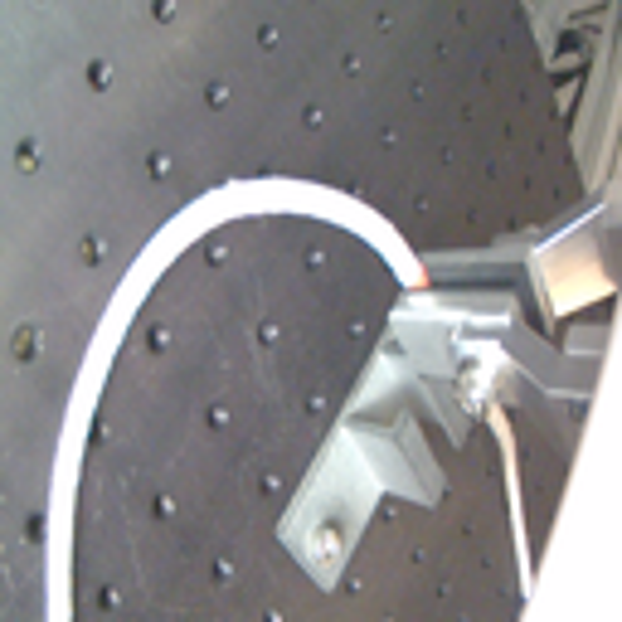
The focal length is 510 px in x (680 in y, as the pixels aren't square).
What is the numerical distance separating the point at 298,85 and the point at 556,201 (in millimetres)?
178

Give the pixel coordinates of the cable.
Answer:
[157,255]

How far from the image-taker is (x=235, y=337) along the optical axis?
0.143 meters

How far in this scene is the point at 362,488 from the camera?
16.8 cm

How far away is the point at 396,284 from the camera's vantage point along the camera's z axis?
182mm

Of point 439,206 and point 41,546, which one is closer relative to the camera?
point 41,546

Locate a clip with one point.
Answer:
(386, 454)

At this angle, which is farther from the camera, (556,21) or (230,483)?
(556,21)

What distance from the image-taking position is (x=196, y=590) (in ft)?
0.445

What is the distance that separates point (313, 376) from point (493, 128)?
0.132 meters

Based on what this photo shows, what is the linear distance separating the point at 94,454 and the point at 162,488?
2.0 centimetres

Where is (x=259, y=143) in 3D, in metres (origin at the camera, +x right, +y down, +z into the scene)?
(-0.014, -0.037, 0.148)

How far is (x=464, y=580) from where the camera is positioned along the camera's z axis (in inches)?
8.33

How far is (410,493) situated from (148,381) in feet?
0.286

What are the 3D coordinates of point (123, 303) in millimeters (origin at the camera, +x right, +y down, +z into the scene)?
(-44, -1, 118)

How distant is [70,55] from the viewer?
0.375 ft

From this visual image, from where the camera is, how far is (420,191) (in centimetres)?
19.0

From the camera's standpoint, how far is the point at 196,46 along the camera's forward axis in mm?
135

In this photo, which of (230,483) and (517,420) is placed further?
(517,420)
